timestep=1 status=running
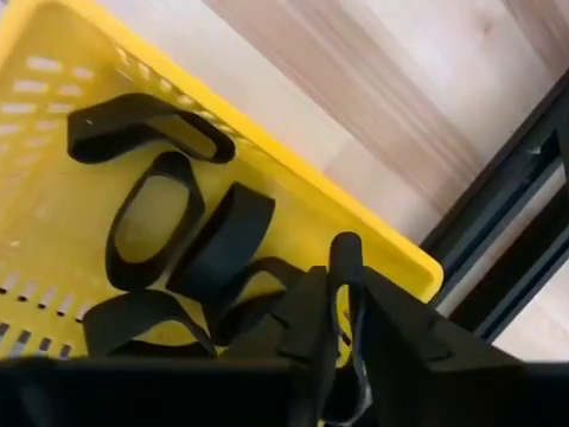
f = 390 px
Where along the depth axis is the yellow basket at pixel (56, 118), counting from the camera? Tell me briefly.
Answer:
Estimated at 0.135 m.
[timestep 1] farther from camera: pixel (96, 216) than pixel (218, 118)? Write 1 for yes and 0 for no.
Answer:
1
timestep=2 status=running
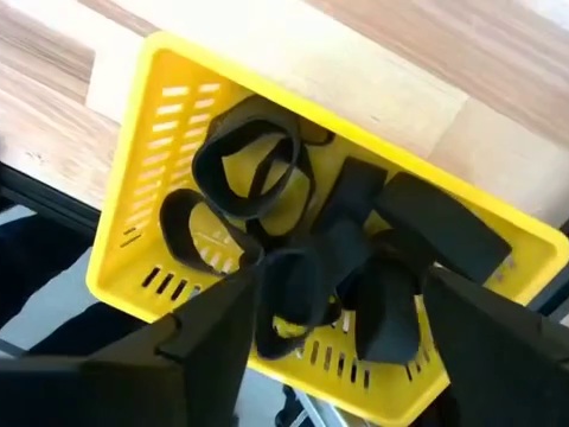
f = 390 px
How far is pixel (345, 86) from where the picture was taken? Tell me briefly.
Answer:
Depth: 0.167 m.
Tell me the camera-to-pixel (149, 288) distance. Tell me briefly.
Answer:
Roughly 0.176 m.
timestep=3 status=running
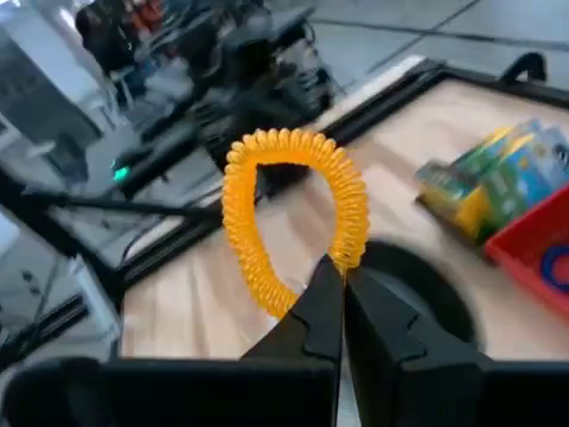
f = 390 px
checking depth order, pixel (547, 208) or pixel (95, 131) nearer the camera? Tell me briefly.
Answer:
Should be pixel (547, 208).
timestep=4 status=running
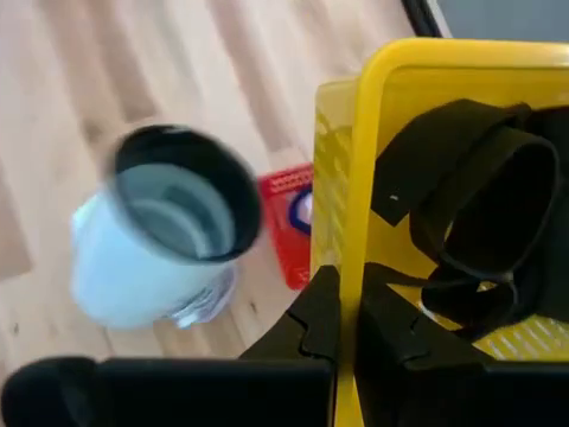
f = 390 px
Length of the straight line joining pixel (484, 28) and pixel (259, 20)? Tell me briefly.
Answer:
Looks like 1.376 m.
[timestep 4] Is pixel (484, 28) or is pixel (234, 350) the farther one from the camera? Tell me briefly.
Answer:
Pixel (484, 28) lies farther out.
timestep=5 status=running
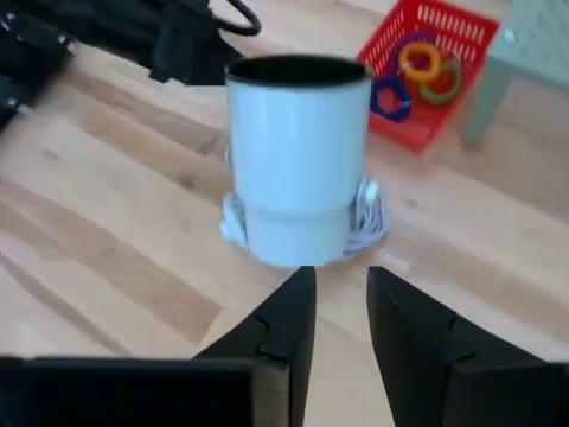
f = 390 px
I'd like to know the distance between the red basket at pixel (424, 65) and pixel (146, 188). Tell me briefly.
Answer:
~0.349 m
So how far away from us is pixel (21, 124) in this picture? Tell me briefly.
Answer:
Around 0.539 m.
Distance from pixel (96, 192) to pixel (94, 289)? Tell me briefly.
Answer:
I'd say 0.118 m.
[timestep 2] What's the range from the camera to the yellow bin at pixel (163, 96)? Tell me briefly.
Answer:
Maybe 0.137 m.
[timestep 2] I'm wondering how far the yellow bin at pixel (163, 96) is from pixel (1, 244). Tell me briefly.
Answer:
About 0.736 m apart.
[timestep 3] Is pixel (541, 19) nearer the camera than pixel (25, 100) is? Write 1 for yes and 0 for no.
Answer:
1
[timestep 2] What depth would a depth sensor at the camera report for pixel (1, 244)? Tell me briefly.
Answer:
About 0.705 m from the camera.
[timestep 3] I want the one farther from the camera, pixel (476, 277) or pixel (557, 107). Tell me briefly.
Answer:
Pixel (557, 107), I'd say.
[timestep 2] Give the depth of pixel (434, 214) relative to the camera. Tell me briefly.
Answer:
Somewhere near 0.147 m.
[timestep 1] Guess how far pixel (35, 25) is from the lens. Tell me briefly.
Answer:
That's 0.091 m.
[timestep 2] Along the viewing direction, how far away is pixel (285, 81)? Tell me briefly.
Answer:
0.170 m from the camera.
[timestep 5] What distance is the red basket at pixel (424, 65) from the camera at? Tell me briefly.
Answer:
Depth: 0.419 m.
